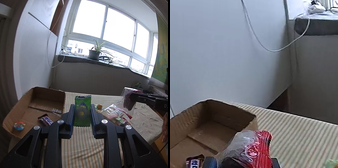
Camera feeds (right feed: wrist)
distance camera point 226,24
Reply in plain English.

Estimated at 520mm.

Which object has the greater depth, point 317,67 or point 178,22? Reply in plain English.

Point 317,67, it's more distant.

How far does the camera sit from point 279,77? Reply in plain English.

Estimated at 823mm.

depth of point 229,74
Reply in plain English.

Its depth is about 560mm.

